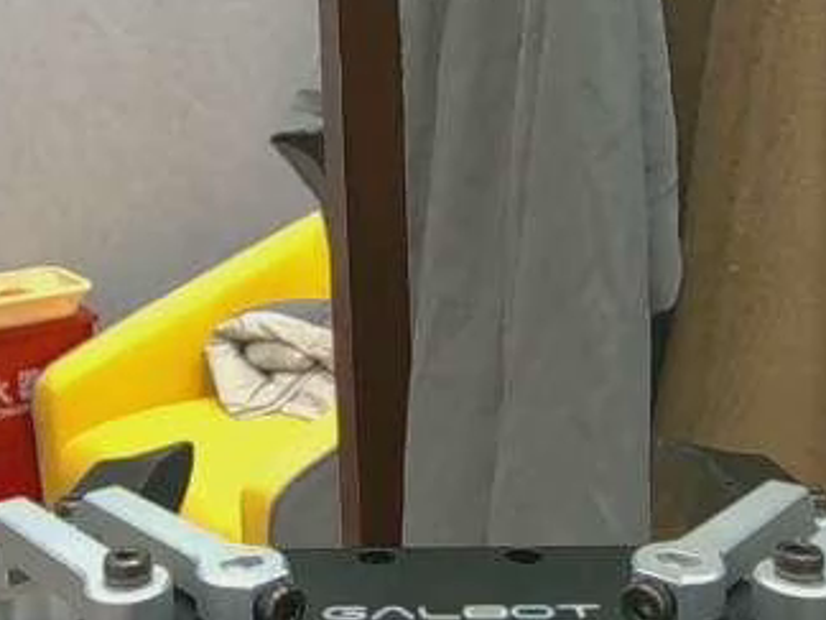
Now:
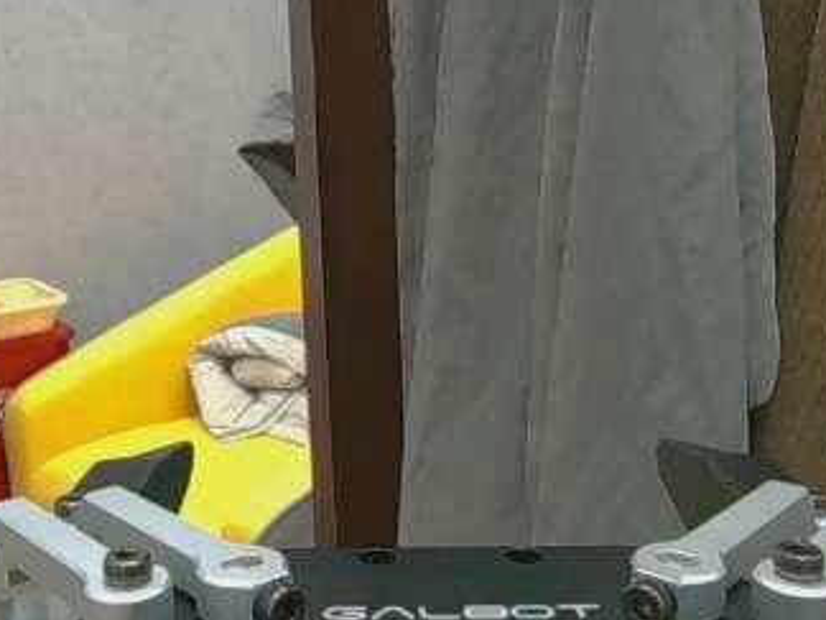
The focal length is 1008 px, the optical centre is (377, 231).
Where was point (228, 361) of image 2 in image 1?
[242, 344]
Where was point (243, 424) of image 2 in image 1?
[257, 403]
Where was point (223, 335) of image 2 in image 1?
[238, 320]
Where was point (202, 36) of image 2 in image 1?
[217, 38]
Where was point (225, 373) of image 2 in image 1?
[240, 356]
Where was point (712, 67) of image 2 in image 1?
[622, 72]
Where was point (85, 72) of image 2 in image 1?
[107, 72]
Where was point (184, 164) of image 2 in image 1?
[200, 160]
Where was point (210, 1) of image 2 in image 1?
[224, 4]
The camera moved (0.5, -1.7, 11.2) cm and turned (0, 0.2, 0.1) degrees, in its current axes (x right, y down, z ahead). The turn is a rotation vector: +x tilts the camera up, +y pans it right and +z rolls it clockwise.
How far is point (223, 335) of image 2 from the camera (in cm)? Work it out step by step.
Same point in image 1: (238, 320)
Lens distortion: small
Without the rotation = (238, 320) rotated by (0, -0.2, -0.1) degrees = (235, 320)
Shift in y = 320 − 335 = -15 px
Pixels from centre = 320 − 231 = 89 px
Depth = (focal length × move down − pixels from centre × move ahead) / shift = (1008 × (-1.7) − 89 × 11.2) / (-15) = (-1713.6 − 996.8) / (-15) = -2710.4 / (-15) = 180.7 cm
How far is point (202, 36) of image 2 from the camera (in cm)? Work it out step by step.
Same point in image 1: (217, 38)
Lens distortion: small
Without the rotation = (217, 38) rotated by (0, -0.2, -0.1) degrees = (213, 38)
Shift in x = 213 − 202 = 11 px
Pixels from centre = 213 − 377 = -164 px
Depth = (focal length × move right − pixels from centre × move ahead) / shift = (1008 × 0.5 − (-164) × 11.2) / 11 = (504 − (-1836.8)) / 11 = 2340.8 / 11 = 212.8 cm
